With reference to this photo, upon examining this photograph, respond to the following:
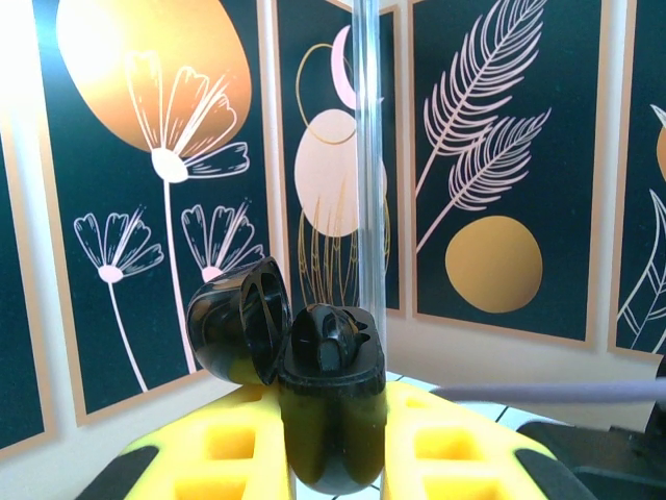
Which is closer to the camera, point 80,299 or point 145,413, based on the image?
point 80,299

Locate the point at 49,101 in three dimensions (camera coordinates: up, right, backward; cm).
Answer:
(16.4, -30.6, -44.3)

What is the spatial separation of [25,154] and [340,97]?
55.8cm

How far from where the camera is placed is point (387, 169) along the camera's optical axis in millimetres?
868

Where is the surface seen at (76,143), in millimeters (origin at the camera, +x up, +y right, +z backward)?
(125, -291, -466)

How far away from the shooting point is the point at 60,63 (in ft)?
1.471

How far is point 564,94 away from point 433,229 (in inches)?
12.46

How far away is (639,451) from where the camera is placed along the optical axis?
0.583 feet

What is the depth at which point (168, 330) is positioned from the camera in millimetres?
567

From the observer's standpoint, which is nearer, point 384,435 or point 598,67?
point 384,435

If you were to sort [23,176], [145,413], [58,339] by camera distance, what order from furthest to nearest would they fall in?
[145,413]
[58,339]
[23,176]

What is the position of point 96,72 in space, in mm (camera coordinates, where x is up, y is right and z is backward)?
(210, -274, -476)

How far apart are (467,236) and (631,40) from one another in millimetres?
376

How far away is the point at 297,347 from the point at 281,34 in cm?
72.4

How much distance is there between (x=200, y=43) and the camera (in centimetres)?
57.5

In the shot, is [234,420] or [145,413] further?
[145,413]

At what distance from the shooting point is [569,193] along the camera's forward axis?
65.7cm

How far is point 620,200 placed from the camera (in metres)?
0.615

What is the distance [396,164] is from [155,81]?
1.597 ft

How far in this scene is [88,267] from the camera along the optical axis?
484mm

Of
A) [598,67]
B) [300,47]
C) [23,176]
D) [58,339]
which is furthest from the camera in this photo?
[300,47]

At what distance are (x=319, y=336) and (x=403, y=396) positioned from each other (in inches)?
0.85

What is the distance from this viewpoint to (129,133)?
510mm
